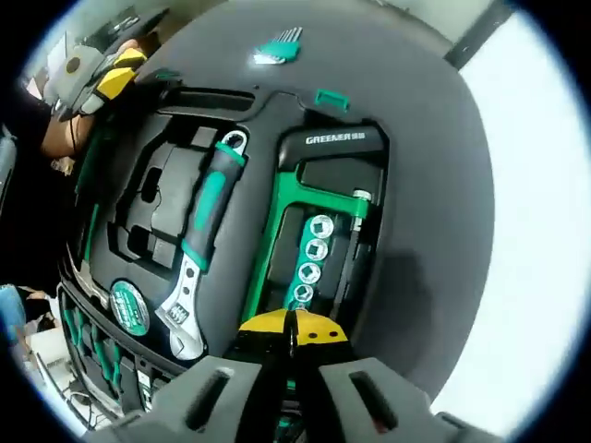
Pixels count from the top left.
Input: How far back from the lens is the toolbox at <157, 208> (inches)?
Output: 5.1 inches
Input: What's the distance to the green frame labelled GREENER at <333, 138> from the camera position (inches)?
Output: 5.9 inches
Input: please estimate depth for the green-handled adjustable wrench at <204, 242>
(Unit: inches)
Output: 5.1 inches
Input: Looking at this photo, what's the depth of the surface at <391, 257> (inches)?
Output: 6.4 inches
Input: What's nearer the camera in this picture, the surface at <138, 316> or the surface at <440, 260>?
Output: the surface at <138, 316>
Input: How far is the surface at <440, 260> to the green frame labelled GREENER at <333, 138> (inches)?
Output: 6.7 inches
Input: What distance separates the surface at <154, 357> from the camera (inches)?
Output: 4.4 inches
